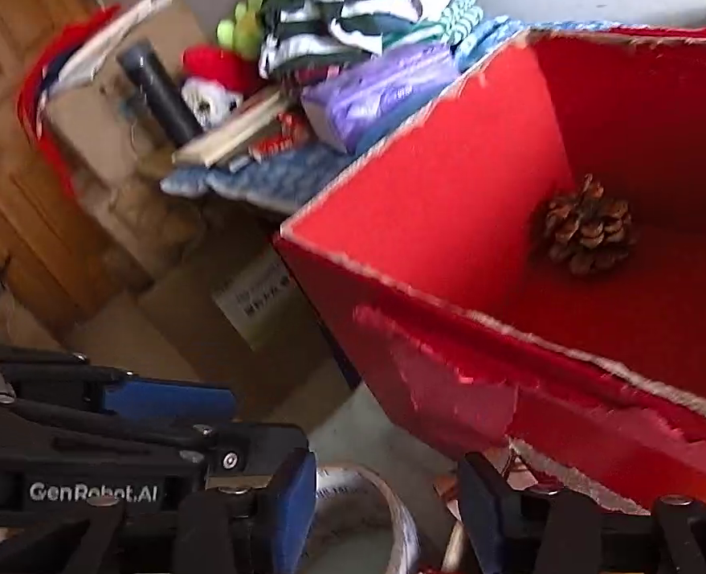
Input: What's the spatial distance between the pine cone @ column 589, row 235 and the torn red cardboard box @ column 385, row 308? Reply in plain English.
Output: The distance is about 141 millimeters.
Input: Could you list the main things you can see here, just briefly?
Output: Red box, pine cone, black gripper, tape roll, purple package, striped cloth
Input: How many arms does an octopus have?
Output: Eight
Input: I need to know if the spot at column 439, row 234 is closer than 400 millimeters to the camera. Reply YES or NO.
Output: YES
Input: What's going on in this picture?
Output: A black and blue gripper is beside an open red cardboard box with a pine cone inside, in a cluttered space with cloth, packages and cardboard behind it.
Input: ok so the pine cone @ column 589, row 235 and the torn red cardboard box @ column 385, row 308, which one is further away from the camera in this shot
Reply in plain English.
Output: The pine cone is deeper.
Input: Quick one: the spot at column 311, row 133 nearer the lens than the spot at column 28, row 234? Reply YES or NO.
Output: YES
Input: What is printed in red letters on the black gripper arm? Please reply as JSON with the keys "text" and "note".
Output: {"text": "GenRobot.AI", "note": "The letters are white, not red."}
